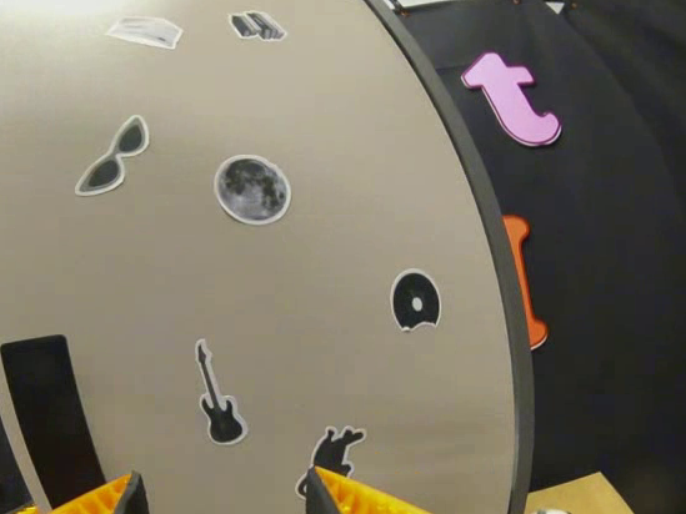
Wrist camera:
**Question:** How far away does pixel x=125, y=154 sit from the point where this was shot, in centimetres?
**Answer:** 16.2 centimetres

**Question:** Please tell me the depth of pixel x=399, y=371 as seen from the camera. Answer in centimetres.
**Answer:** 17.5 centimetres

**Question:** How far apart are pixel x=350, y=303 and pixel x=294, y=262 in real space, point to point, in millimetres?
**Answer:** 32 millimetres

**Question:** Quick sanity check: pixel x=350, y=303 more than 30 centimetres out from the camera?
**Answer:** no

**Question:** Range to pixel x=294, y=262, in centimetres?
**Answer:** 17.2 centimetres

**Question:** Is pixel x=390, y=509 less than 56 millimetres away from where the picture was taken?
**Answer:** no

